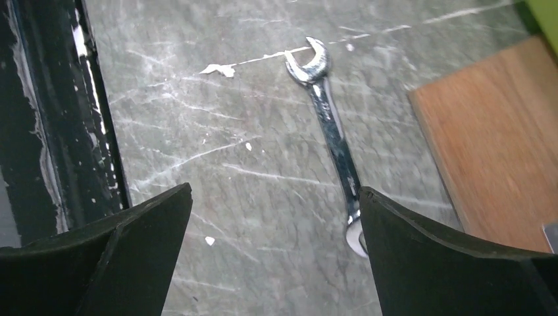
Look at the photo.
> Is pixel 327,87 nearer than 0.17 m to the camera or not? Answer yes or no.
no
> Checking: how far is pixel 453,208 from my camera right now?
Around 0.289 m.
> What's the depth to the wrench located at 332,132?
Roughly 0.286 m.
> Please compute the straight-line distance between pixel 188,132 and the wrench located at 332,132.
It's about 0.147 m.
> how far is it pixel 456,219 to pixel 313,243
roughly 0.148 m
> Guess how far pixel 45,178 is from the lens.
Maybe 0.292 m.
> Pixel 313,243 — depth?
Roughly 0.294 m.
